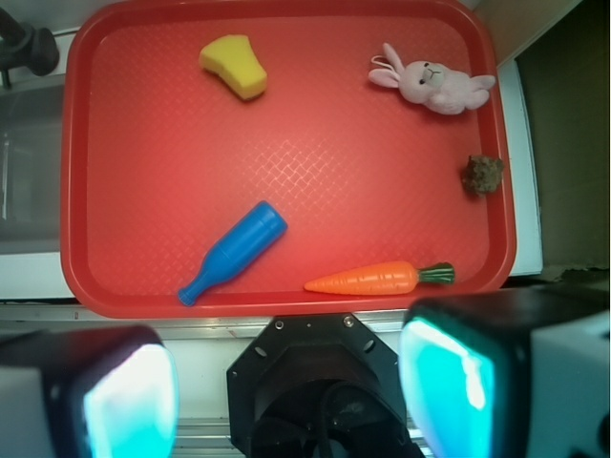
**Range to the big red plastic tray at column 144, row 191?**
0.290 metres.

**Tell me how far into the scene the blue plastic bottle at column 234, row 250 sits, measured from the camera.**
0.260 metres.

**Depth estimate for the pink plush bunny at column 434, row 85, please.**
0.276 metres.

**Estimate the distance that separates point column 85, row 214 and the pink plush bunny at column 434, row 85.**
0.343 metres.

